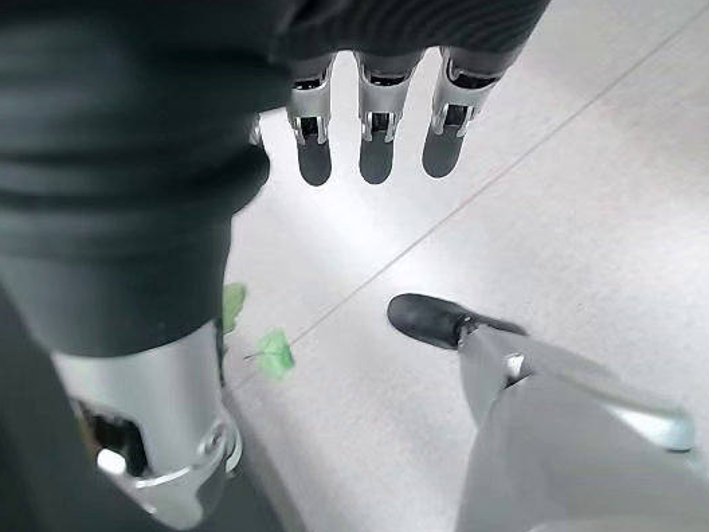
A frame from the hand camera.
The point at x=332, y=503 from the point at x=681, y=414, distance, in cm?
49.9cm
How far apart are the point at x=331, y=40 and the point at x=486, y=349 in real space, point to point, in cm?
31.9cm
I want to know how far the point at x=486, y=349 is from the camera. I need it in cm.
36.1cm
